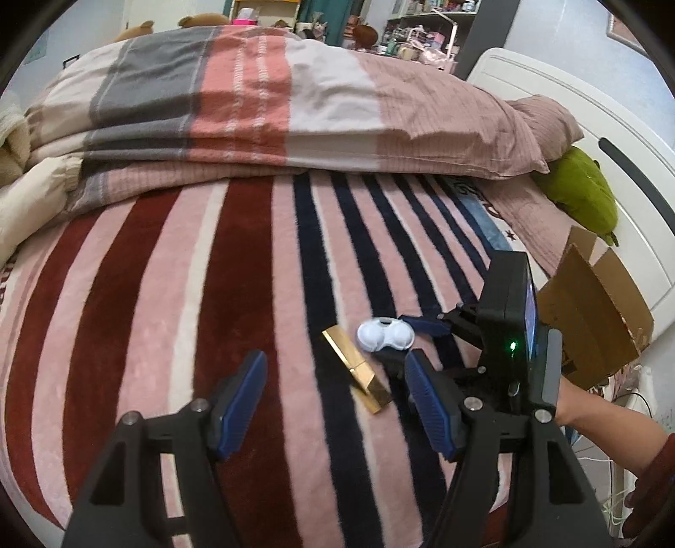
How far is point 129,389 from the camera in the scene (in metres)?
0.157

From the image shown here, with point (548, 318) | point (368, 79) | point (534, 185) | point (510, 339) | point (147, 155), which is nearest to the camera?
point (510, 339)

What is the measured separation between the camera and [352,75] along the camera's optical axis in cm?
36.6

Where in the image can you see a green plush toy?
[584, 190]

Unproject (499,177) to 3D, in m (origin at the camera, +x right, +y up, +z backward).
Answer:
(0.380, 0.251, -0.477)

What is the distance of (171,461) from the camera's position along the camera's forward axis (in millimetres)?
135

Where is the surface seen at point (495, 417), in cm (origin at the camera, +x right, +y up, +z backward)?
(5.1, -4.3, -6.4)

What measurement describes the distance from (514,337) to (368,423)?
0.464 feet

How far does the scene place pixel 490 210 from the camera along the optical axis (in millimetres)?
527

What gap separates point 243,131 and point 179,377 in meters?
0.343

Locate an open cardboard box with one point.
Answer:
(591, 312)

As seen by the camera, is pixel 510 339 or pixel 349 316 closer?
pixel 510 339

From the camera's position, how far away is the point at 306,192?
0.395 m

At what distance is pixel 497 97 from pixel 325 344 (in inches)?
27.11

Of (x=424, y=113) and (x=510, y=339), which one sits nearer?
(x=510, y=339)

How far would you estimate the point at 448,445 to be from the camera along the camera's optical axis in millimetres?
63

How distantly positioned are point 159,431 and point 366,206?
40.4cm

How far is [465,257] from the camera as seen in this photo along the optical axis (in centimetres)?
38.5

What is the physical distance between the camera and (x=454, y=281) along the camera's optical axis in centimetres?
34.0
